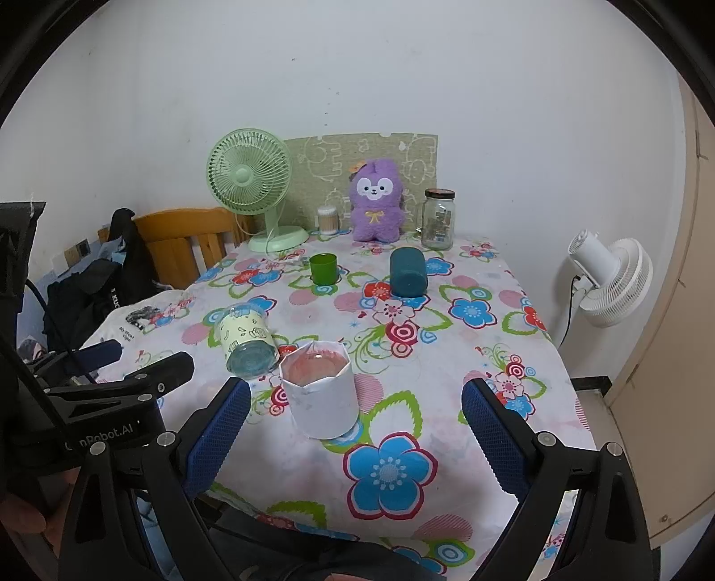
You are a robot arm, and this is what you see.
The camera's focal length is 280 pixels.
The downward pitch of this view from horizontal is 30°.
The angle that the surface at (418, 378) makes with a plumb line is 90°.
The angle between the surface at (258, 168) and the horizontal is 89°.
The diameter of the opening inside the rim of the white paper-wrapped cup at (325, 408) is 5 cm.
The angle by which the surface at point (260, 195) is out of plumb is 21°.
